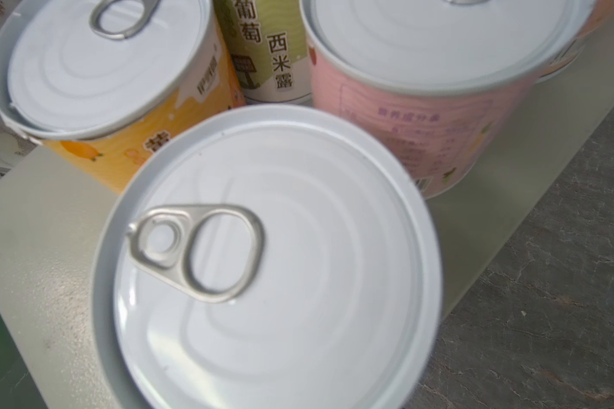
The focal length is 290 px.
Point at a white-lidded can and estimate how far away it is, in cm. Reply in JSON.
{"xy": [260, 378], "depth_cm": 5.7}
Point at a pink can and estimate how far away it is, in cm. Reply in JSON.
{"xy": [426, 66], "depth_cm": 7.6}
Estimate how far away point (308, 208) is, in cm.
6.7
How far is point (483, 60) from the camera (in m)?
0.073
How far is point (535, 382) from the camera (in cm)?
39.0
